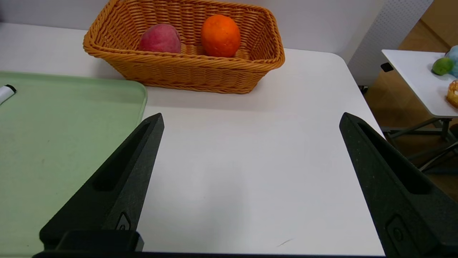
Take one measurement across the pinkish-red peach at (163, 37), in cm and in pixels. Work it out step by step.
Actual span ~ 5.8 cm
Edge pixels: (141, 36), (179, 39)
Apparent span = sqrt((179 - 141)**2 + (39 - 36)**2) = 38 px
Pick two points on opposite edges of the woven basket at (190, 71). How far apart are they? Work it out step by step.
Actual span ~ 29.3 cm
Edge pixels: (86, 33), (283, 54)
Apparent span = sqrt((283 - 86)**2 + (54 - 33)**2) = 198 px
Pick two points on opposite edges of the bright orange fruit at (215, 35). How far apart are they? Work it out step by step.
Actual span ~ 6.9 cm
Edge pixels: (201, 35), (240, 35)
Apparent span = 240 - 201 = 39 px
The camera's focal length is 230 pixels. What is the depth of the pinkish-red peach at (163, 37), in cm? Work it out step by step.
Distance from the camera = focal length * actual span / apparent span = 230 * 5.8 / 38 = 35.1 cm
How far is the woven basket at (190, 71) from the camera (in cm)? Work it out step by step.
Distance from the camera = focal length * actual span / apparent span = 230 * 29.3 / 198 = 34.0 cm
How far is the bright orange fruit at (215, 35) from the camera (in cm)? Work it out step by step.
Distance from the camera = focal length * actual span / apparent span = 230 * 6.9 / 39 = 40.7 cm
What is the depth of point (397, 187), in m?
0.080
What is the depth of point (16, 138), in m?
0.310
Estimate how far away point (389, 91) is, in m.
1.776
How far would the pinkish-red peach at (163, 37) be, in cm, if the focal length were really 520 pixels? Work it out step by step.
Distance from the camera = focal length * actual span / apparent span = 520 * 5.8 / 38 = 79.4 cm
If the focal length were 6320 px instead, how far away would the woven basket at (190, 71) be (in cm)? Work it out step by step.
Distance from the camera = focal length * actual span / apparent span = 6320 * 29.3 / 198 = 935.2 cm
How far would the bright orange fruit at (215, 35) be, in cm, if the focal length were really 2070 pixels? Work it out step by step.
Distance from the camera = focal length * actual span / apparent span = 2070 * 6.9 / 39 = 366.2 cm
